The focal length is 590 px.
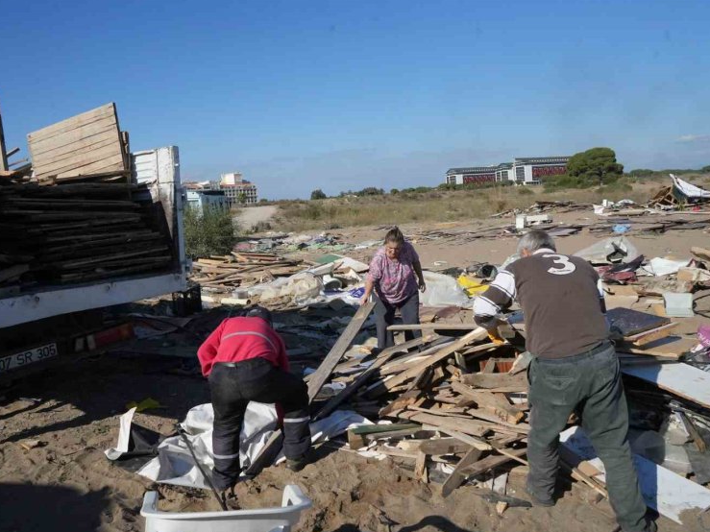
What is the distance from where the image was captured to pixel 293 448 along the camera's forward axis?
4.40 m

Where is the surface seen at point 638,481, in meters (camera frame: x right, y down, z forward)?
(1.77, 1.35, 3.76)

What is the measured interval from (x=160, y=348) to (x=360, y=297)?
4.38 metres

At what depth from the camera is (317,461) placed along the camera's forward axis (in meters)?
4.59

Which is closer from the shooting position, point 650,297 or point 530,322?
point 530,322

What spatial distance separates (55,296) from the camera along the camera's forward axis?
5.01 meters

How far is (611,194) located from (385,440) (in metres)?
39.4

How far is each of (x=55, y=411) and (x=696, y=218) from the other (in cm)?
2331

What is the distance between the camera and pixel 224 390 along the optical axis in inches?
158

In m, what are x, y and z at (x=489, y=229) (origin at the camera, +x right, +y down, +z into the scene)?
(5.56, -1.53, 24.66)

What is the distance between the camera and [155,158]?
6.12 meters

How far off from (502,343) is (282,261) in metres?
10.1

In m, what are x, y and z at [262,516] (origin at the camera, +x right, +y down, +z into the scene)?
(-0.35, 0.94, 2.21)

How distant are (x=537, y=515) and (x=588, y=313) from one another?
1.37 m

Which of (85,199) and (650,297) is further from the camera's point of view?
(650,297)

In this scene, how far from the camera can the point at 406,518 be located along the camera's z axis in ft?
12.5

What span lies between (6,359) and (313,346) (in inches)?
165

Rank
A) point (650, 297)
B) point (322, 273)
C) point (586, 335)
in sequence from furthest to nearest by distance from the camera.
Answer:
point (322, 273) > point (650, 297) > point (586, 335)

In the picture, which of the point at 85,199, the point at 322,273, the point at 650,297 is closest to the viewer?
the point at 85,199

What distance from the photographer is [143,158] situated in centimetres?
623

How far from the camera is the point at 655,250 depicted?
15.8m

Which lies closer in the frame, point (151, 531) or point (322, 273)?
point (151, 531)

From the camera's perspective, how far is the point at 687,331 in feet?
26.0
